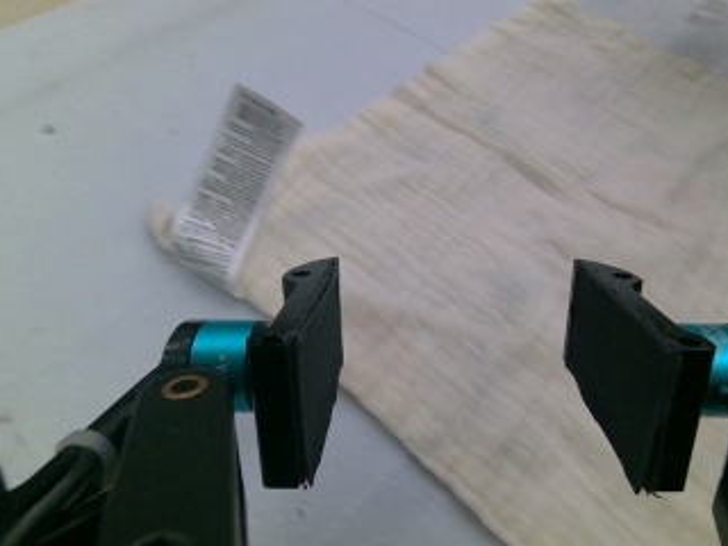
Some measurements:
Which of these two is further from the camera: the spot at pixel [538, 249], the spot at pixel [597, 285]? The spot at pixel [538, 249].
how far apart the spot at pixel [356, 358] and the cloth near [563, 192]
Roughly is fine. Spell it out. One hundred thirty-four millimetres.
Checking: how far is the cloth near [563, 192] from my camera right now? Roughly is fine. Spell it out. Two hundred thirty-six millimetres.
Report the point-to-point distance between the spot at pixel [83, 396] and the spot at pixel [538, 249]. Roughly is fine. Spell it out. One hundred eighty-six millimetres.
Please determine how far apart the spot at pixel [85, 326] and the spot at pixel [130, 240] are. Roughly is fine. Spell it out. Forty-one millimetres.
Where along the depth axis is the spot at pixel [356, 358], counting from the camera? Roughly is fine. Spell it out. One hundred eighty-five millimetres.
